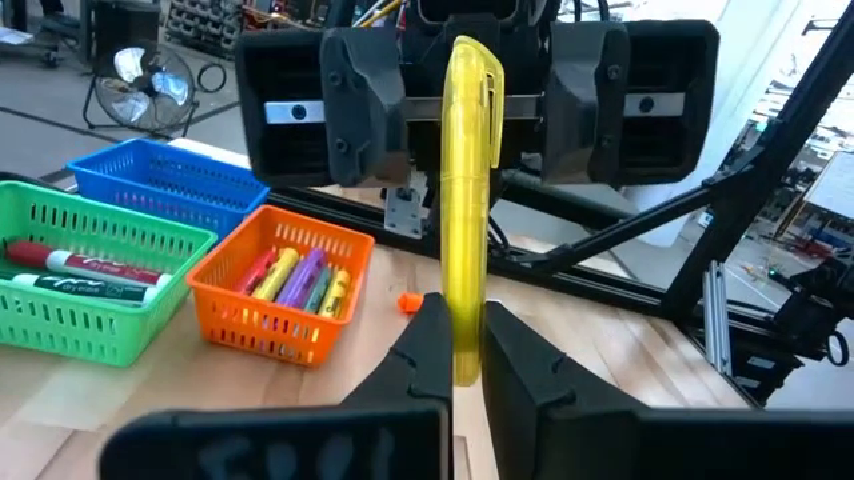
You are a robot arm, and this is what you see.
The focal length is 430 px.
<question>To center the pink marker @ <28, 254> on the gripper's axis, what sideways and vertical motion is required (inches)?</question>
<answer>Left: 12.0 inches, then down: 2.3 inches.</answer>
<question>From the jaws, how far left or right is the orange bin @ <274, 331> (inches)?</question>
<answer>Left: 4.7 inches.</answer>
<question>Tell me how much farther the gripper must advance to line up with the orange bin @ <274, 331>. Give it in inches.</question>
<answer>6.5 inches.</answer>
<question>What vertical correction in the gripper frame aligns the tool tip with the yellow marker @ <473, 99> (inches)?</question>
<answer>Up: 2.1 inches.</answer>
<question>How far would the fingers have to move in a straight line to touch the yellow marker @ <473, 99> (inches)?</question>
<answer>2.2 inches.</answer>
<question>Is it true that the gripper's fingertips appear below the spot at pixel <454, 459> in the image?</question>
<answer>No.</answer>
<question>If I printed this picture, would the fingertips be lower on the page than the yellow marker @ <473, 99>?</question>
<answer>Yes.</answer>
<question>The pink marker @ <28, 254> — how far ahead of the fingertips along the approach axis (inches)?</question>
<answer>7.6 inches.</answer>
